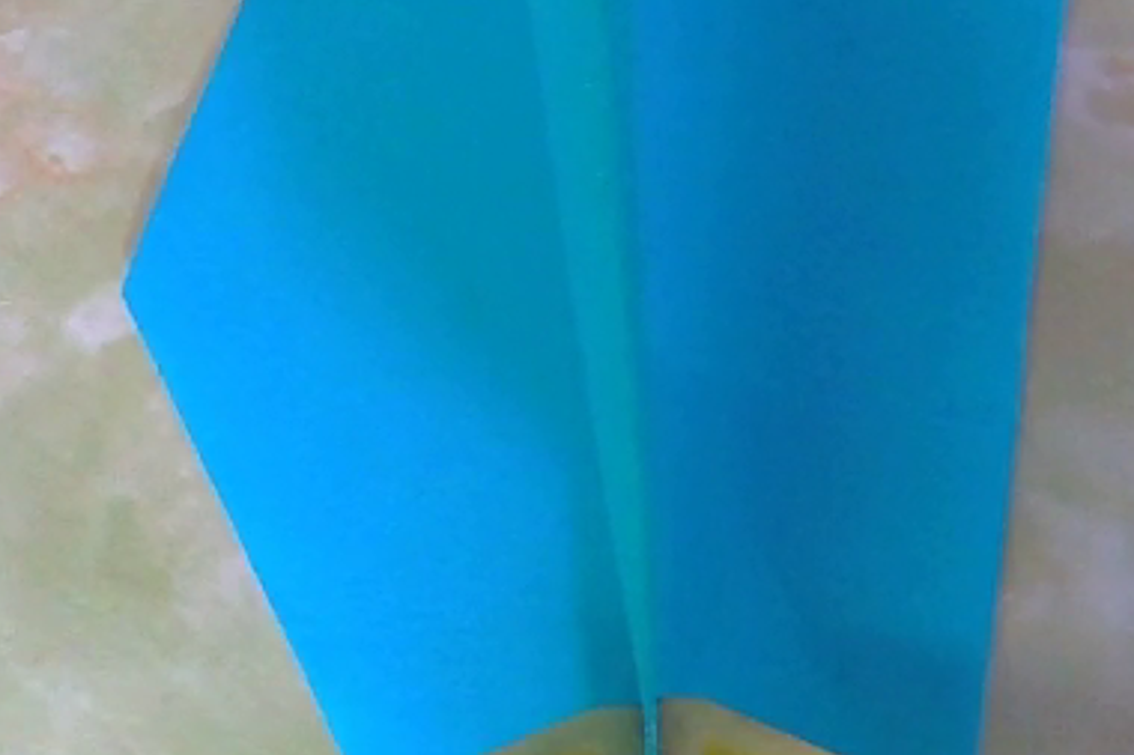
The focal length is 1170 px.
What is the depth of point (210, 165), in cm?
13.7
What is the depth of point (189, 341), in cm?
12.9
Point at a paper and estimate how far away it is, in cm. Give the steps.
Pixel: (583, 267)
Edges: (178, 159), (1030, 249)
Size in pixels = sqrt((1030 - 178)^2 + (249 - 159)^2) = 857 px
Actual size ≈ 9.7 cm
Distance = focal length * actual size / size in pixels = 1170 * 9.7 / 857 = 13.2 cm
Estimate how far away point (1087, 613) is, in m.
0.10
